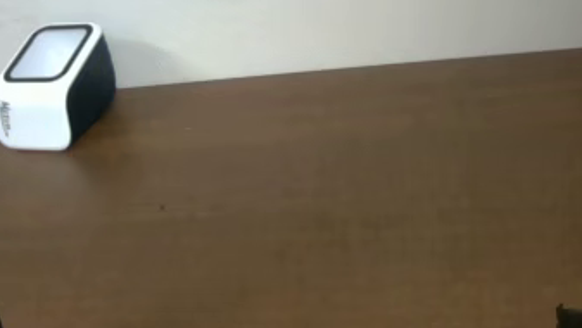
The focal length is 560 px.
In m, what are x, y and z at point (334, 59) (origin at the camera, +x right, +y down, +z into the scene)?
(0.048, -0.116, 0.619)

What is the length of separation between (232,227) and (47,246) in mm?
139

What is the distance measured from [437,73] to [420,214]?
0.791 feet

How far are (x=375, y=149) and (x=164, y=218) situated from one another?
0.182 m

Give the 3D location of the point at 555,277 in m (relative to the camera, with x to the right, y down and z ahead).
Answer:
(0.153, 0.065, 0.337)

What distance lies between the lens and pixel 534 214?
38.5 cm

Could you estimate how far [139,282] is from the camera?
0.367 metres

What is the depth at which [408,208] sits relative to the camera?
40.5 cm

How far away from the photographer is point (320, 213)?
1.340 ft

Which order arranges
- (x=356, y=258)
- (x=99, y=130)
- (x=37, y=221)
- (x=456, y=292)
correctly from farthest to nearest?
(x=99, y=130) → (x=37, y=221) → (x=356, y=258) → (x=456, y=292)

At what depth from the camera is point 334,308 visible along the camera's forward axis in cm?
33.2

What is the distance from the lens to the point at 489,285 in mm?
336

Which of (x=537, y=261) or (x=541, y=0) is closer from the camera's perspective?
(x=537, y=261)

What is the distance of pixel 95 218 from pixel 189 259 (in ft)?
0.333

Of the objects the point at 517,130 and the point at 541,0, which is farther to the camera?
the point at 541,0

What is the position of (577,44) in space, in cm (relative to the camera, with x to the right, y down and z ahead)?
(30.4, -12.8, 60.2)

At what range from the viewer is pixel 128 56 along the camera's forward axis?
623mm

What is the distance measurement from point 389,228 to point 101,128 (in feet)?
1.065

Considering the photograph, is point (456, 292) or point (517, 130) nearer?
point (456, 292)

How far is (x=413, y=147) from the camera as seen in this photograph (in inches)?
18.58

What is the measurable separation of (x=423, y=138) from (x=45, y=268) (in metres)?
0.314

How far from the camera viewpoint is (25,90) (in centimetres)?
51.1

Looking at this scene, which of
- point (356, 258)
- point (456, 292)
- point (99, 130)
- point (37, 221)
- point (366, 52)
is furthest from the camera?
point (366, 52)
